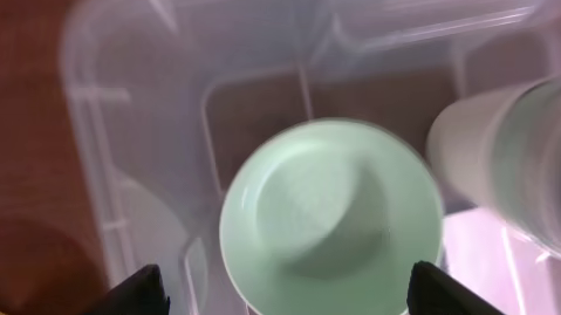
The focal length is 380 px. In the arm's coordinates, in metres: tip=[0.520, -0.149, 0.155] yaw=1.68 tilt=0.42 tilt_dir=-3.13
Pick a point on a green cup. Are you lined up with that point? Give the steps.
Green cup: pixel (330, 217)
Going straight down, the gripper lands at: (279, 193)
Gap right in the picture ~ 0.034 m
Gap up in the picture ~ -0.016 m
Picture right, in the arm's axes = (cos(yaw), sin(yaw)) = (cos(1.68), sin(1.68)) = (-0.109, 0.994)
Picture up, in the arm's axes = (-sin(yaw), cos(yaw)) = (-0.994, -0.109)
Move = gap right * picture right + gap up * picture up = 0.034 * (-0.109, 0.994) + (-0.016) * (-0.994, -0.109) = (0.012, 0.036) m
Target = tip + move = (0.520, -0.149) + (0.012, 0.036) = (0.532, -0.113) m
Distance to move = sqrt(0.012**2 + 0.036**2) = 0.038 m
Lined up (within 0.02 m)? 0.038 >= 0.02, so no
